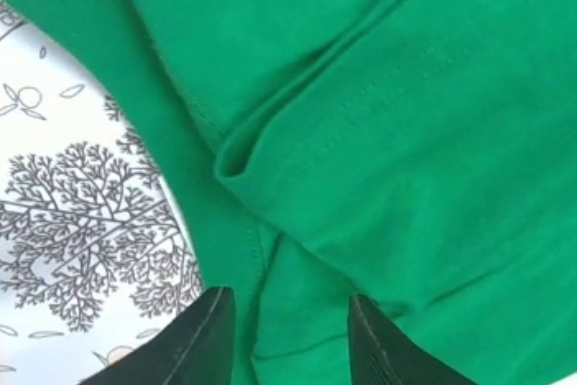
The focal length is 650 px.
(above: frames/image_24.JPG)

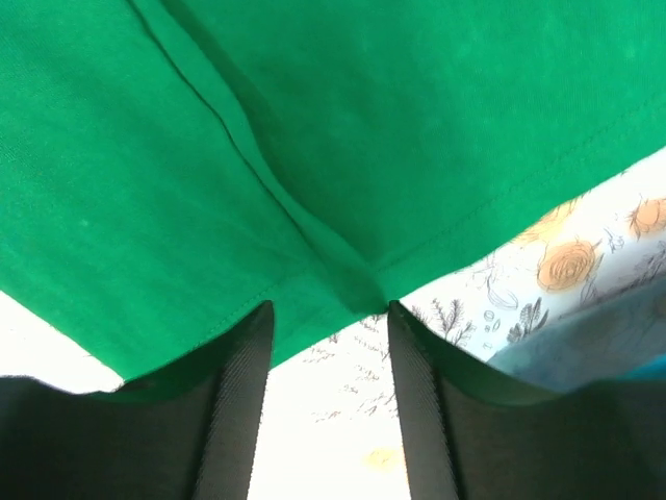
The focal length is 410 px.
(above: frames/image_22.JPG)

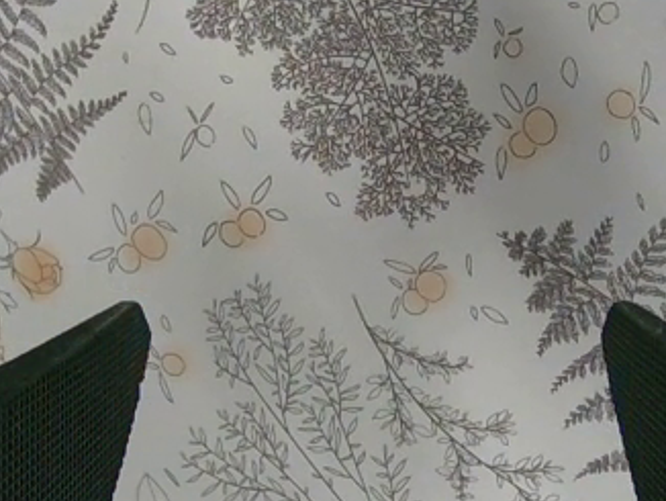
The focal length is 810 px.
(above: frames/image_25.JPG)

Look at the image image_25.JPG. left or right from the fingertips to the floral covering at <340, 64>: Left
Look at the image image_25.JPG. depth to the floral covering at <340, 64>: 24.5 cm
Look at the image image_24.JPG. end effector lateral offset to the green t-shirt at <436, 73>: 4.0 cm to the right
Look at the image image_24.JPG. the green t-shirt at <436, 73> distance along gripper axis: 5.9 cm
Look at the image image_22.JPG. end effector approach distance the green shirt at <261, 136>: 4.0 cm
